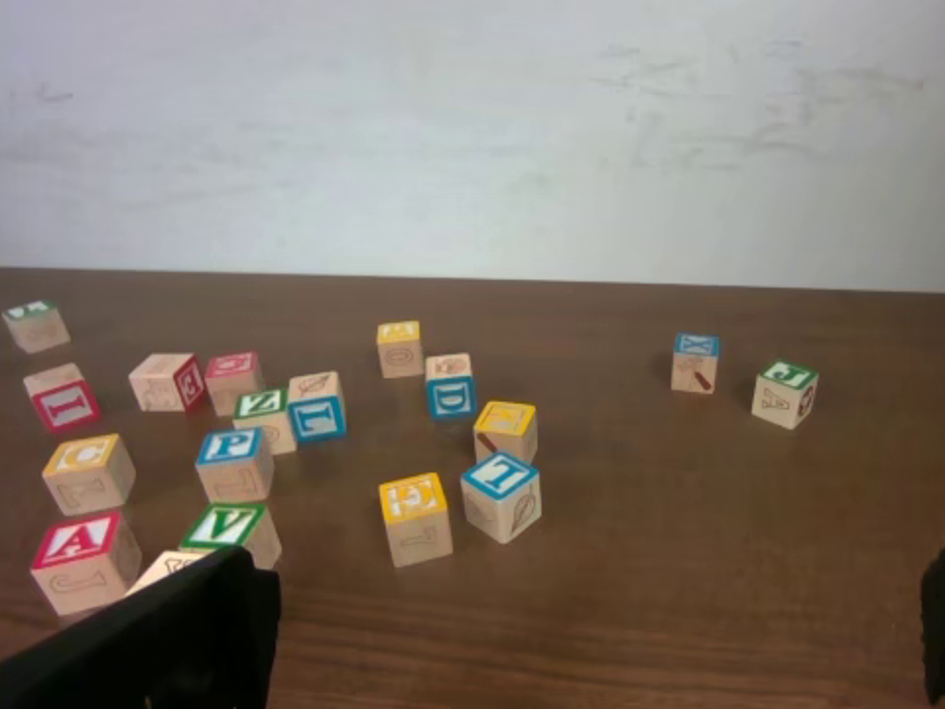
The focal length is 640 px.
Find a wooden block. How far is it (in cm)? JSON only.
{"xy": [501, 481], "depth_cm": 33.3}
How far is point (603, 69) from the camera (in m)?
0.542
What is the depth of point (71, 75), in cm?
58.4
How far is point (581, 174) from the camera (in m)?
0.587
